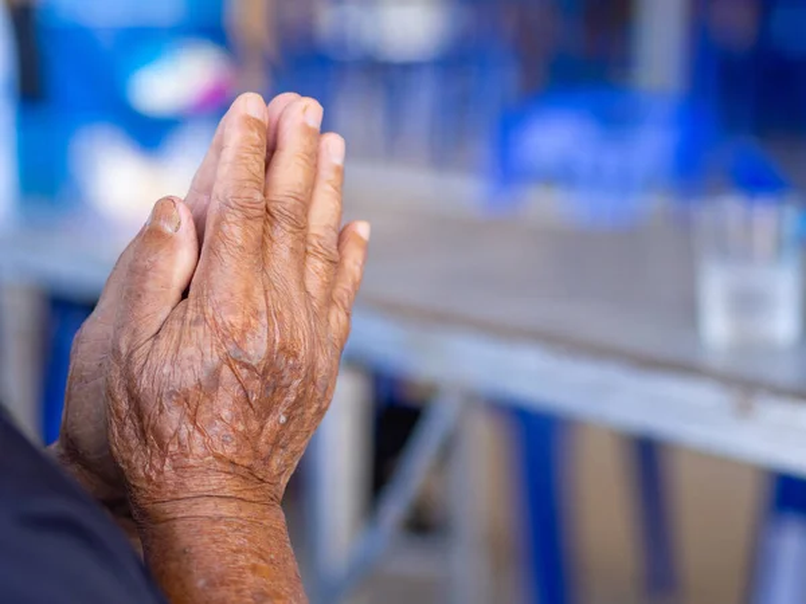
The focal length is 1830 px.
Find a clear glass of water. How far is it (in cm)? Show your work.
Location: (750, 273)
Opposite edges: (746, 197), (751, 346)
Apparent size = √((751 - 746)² + (346 - 197)²) = 149 px
Physical size ≈ 10.5 cm
Distance = focal length · physical size / apparent size = 1830 · 10.5 / 149 = 129.0 cm
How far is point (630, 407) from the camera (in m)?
1.18
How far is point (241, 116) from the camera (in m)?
0.89
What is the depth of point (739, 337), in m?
1.25
